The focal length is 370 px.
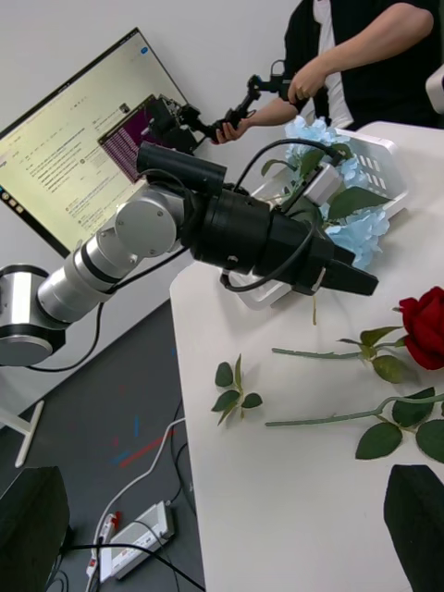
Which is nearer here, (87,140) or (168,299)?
(87,140)

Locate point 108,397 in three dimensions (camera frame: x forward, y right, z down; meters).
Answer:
(2.451, -0.734, 0.676)

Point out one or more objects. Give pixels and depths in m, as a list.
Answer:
- white slotted basket [383, 171]: 0.661 m
- pale blue fluffy flowers [356, 228]: 0.561 m

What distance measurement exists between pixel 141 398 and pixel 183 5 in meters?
2.22

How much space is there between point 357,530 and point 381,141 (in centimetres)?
58.5

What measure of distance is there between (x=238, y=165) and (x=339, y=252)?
217.8 cm

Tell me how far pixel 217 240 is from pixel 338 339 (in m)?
0.28

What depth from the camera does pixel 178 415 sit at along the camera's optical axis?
1893 millimetres

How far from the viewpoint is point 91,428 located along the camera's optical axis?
7.626 feet

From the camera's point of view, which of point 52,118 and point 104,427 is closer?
point 52,118

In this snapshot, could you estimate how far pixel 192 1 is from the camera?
1924mm

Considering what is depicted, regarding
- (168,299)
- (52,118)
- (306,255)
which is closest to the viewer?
(306,255)

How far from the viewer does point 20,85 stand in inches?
76.00

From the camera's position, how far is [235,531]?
450mm

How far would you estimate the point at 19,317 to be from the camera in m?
0.46

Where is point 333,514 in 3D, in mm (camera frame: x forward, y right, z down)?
(393, 127, 238)

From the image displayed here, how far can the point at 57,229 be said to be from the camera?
5.959ft

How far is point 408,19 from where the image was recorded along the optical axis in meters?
0.89
